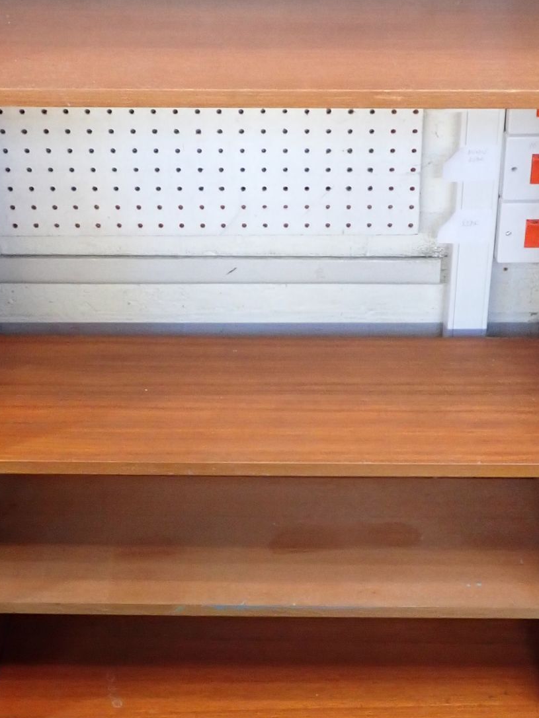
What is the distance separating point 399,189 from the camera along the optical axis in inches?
82.7

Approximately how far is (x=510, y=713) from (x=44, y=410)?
0.83m

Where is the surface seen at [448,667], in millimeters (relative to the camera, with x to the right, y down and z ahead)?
(280, 484, 2184)

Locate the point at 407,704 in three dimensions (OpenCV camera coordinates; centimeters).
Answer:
(21, 53, 212)

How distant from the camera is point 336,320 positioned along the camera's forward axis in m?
2.21

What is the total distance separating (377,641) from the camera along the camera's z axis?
7.35 ft

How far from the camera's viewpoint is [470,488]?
2.20m

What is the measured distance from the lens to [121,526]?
2.17 meters

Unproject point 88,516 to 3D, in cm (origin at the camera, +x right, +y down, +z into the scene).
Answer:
(-28, 24, 219)

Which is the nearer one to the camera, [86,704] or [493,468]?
[493,468]

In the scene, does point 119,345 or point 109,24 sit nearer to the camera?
point 109,24

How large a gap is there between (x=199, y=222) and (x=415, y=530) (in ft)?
1.88

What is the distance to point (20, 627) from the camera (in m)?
2.33

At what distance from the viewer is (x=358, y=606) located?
200 cm

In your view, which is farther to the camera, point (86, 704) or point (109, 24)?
point (86, 704)

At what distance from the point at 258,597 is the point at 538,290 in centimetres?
64

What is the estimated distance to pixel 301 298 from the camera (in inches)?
86.2

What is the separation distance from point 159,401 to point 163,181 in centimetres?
34

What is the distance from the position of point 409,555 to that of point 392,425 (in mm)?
249

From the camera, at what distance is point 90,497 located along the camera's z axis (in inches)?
87.5

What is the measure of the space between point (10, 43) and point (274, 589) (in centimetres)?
84
